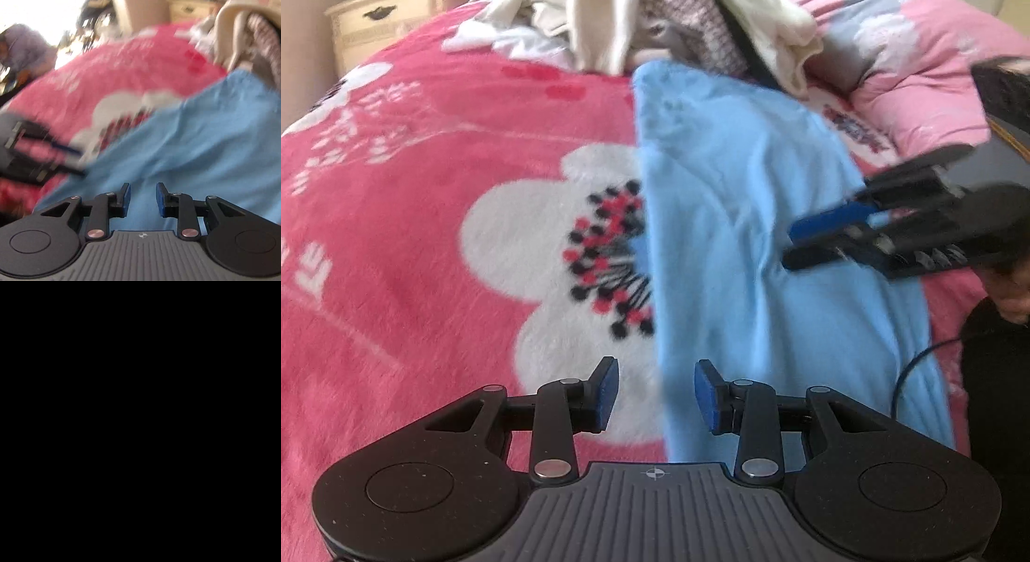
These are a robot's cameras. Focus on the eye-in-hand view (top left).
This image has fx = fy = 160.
Taking depth into account, what's the distance between the point at 230,72 and the point at 212,84, in mm?
Looks like 69 millimeters.
Distance from camera to the point at 209,91 minus distance to the point at 230,163: what is it, in mm?
Looks like 90 millimeters.
Next: depth of the point at 212,84 minus depth of the point at 46,198. Report lengths in mm.
88 millimeters more distance.
